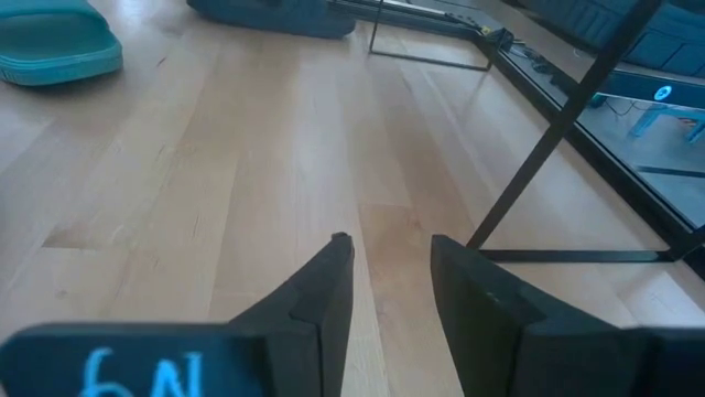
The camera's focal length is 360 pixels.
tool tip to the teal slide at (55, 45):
36.0 cm
